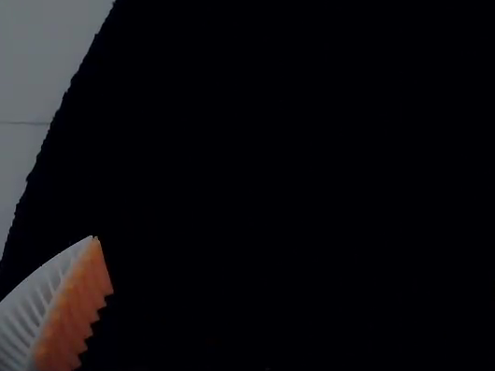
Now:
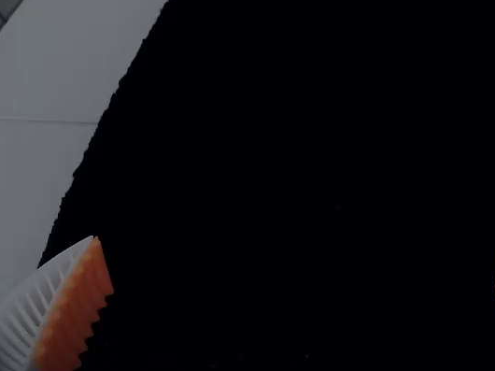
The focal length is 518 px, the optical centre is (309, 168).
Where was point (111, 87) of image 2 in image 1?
[62, 86]
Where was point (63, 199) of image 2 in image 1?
[17, 205]
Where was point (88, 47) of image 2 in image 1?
[41, 43]
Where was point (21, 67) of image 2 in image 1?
out of view
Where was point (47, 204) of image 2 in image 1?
[2, 211]
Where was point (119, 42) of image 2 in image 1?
[72, 38]
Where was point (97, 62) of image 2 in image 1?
[50, 59]
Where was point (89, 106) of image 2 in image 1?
[42, 105]
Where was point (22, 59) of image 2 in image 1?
out of view
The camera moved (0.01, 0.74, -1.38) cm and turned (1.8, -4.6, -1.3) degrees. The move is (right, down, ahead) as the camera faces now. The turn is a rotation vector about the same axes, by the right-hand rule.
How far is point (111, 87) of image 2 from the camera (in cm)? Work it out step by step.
Same point in image 1: (62, 86)
Lens distortion: too large to triangulate
Depth by eye ≈ 34.0 cm
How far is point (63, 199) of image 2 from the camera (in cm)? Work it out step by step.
Same point in image 1: (17, 205)
Lens distortion: too large to triangulate
Depth by eye ≈ 27.2 cm
